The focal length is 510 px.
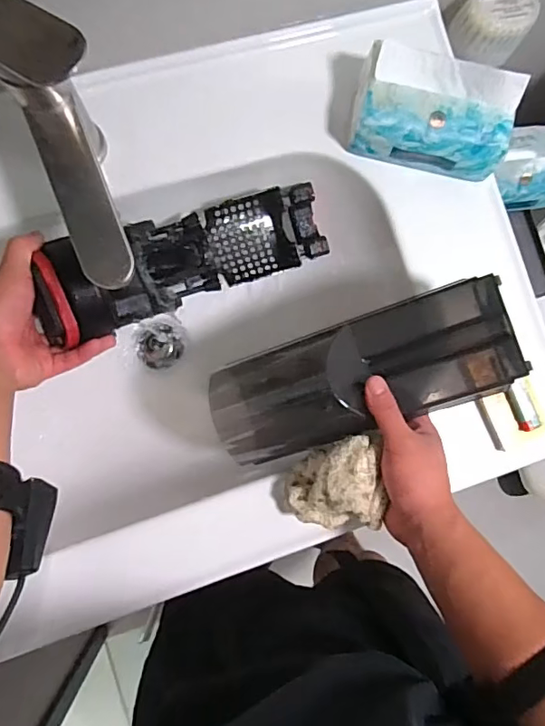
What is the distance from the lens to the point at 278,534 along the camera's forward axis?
0.500 meters

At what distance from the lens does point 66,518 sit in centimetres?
57.9

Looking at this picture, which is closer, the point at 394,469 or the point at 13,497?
the point at 13,497

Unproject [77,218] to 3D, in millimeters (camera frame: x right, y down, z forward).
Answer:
(-150, -111, 404)

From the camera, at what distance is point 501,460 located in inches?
21.15

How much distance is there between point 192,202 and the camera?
59.2cm

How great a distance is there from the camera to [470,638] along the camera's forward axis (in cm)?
35.7

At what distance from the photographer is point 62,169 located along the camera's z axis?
1.316 ft

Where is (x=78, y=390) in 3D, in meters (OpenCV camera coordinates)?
(-0.229, 0.034, 0.618)

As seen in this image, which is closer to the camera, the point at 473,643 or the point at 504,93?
the point at 473,643

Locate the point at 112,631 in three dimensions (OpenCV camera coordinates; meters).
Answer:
(-0.401, 0.678, 1.305)

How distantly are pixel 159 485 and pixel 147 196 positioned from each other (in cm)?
33.4

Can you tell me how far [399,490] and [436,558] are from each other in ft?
0.190

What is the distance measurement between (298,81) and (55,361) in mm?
375

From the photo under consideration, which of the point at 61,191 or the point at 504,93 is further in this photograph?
the point at 504,93

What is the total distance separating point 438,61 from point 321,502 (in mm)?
424

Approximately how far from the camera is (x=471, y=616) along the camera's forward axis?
359mm

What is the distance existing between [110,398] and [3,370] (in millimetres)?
220

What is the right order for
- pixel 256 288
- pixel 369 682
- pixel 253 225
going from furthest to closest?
pixel 256 288 > pixel 253 225 > pixel 369 682

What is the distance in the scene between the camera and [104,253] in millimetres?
405

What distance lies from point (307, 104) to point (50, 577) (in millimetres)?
532

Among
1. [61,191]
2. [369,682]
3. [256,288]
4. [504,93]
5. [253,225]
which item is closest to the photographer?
[369,682]

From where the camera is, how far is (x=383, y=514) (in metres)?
0.447
